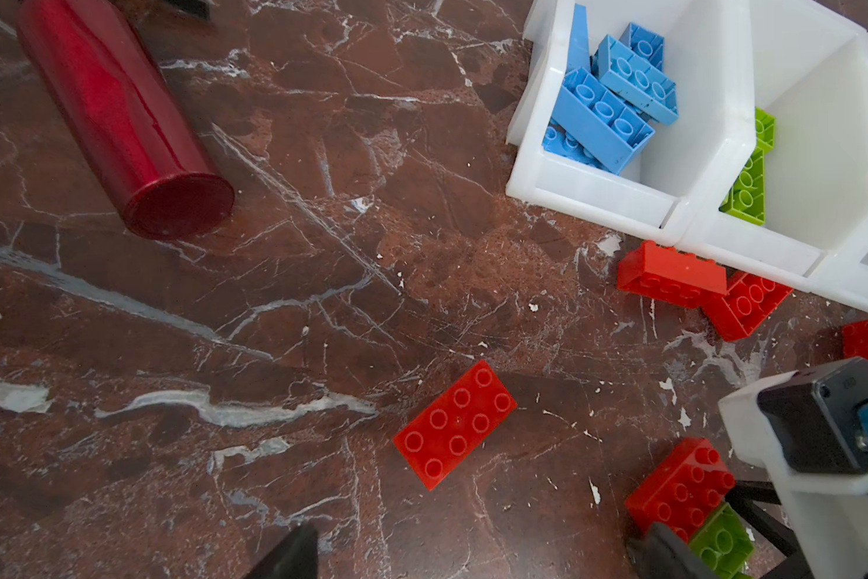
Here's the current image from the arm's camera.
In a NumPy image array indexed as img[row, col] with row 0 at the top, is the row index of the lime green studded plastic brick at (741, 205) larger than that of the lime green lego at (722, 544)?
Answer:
No.
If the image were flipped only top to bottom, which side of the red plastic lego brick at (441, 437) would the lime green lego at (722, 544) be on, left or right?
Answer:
Right.
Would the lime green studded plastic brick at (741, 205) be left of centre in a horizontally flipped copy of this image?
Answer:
Yes.
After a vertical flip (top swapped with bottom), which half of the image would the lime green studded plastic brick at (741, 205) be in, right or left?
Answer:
Right.
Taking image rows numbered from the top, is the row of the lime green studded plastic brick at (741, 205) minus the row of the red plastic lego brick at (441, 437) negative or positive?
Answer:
Negative.
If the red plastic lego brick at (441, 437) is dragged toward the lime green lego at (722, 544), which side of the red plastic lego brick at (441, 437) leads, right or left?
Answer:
Right.
